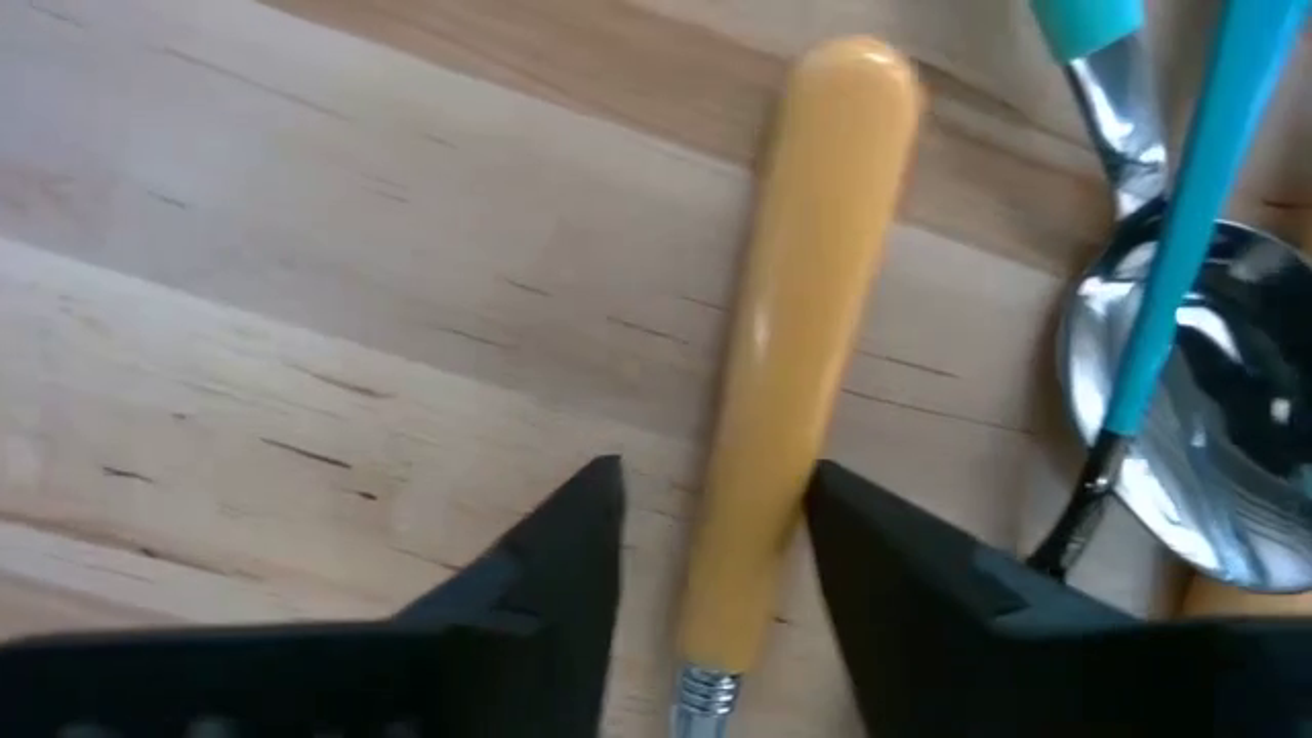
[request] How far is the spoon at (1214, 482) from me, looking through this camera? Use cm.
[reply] 10.4 cm
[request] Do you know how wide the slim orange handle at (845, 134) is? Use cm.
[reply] 1.7 cm
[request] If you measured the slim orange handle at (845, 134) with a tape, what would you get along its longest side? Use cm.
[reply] 9.9 cm
